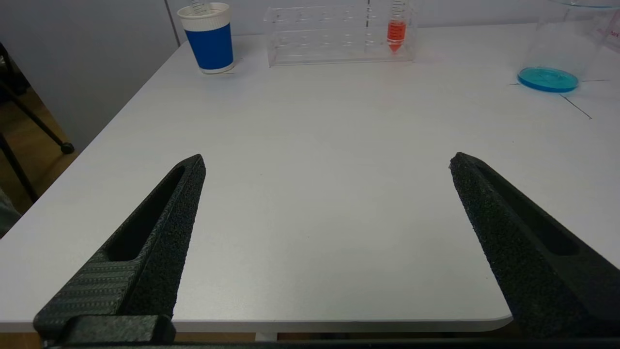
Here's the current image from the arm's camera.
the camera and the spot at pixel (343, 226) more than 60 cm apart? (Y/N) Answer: N
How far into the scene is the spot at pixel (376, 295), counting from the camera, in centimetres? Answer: 21 cm
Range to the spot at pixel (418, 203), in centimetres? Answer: 28 cm
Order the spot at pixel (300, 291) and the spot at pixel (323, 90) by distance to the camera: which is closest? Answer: the spot at pixel (300, 291)
